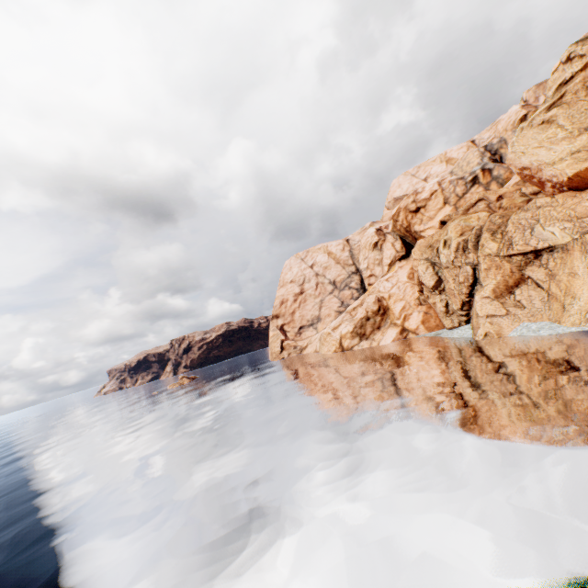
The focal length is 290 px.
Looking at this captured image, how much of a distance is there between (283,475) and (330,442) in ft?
12.2

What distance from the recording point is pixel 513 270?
3309cm

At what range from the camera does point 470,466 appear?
12.2 m

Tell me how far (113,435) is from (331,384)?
101 feet

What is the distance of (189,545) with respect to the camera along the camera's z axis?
12609mm

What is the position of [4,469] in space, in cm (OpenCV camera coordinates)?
(-3919, 2366, 3975)

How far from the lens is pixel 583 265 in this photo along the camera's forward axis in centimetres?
2798

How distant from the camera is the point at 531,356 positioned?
22.6 metres

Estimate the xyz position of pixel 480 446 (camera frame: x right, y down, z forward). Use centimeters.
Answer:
(842, 693, 1331)

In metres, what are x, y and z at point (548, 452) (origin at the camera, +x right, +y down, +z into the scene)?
(10.11, 6.29, 11.66)

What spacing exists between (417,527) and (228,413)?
26410 millimetres

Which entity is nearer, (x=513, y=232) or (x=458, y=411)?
(x=458, y=411)

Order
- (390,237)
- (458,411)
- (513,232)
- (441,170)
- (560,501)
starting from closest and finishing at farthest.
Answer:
(560,501) < (458,411) < (513,232) < (390,237) < (441,170)

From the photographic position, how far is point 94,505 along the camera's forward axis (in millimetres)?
19469

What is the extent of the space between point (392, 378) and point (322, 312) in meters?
50.5

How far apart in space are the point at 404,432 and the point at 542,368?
11.2 m

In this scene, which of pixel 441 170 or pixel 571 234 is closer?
pixel 571 234

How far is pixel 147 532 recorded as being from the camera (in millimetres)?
14484

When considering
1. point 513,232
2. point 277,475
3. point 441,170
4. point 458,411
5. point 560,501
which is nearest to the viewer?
point 560,501

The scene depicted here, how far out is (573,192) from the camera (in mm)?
34906

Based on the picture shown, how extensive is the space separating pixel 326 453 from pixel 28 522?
2107 centimetres

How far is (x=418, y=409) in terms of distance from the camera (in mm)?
19312

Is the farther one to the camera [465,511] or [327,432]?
[327,432]
